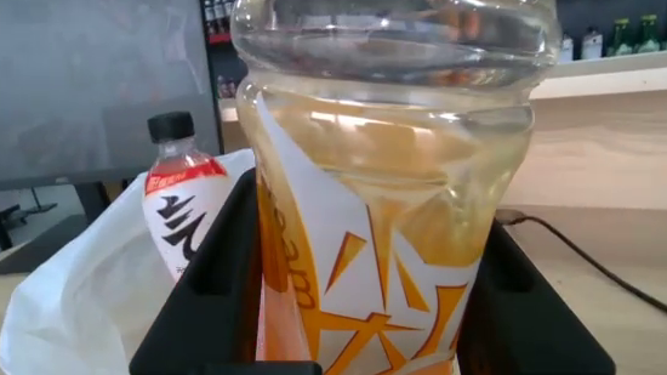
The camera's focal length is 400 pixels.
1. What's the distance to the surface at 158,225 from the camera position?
about 267 millimetres
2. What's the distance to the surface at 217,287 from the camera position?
about 83 millimetres
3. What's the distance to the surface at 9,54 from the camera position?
about 546 millimetres
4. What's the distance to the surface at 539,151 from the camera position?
about 509 millimetres
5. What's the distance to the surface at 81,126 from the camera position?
about 556 millimetres
